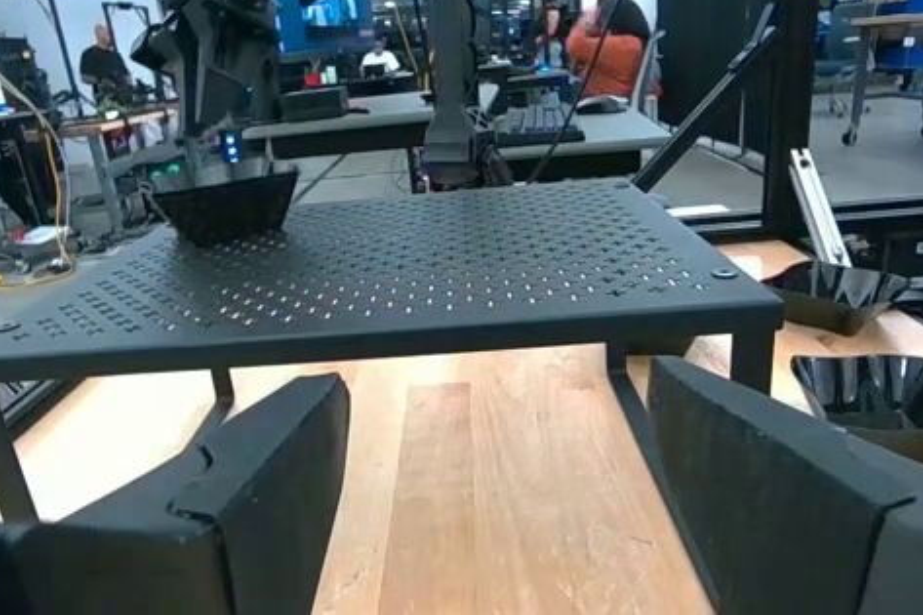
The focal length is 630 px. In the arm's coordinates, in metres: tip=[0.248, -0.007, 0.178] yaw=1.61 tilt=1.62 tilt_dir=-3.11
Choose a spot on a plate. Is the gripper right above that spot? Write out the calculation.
Plate: at (227, 205)
Where the gripper would land: below the picture
Gap right in the picture ≈ -0.135 m
Gap up in the picture ≈ 0.265 m
Picture right, in the arm's axes = (cos(yaw), sin(yaw)) = (cos(1.61), sin(1.61)) = (-0.039, 0.999)
Picture up, in the arm's axes = (-sin(yaw), cos(yaw)) = (-0.999, -0.039)
Move = gap right × picture right + gap up × picture up = -0.135 × (-0.039, 0.999) + 0.265 × (-0.999, -0.039) = (-0.259, -0.145) m
Goal = tip + move = (0.248, -0.007) + (-0.259, -0.145) = (-0.011, -0.152) m
Length of the move = √((-0.259)² + (-0.145)²) = 0.297 m
Lined up (within 0.02 m)? 0.297 ≥ 0.02, so no
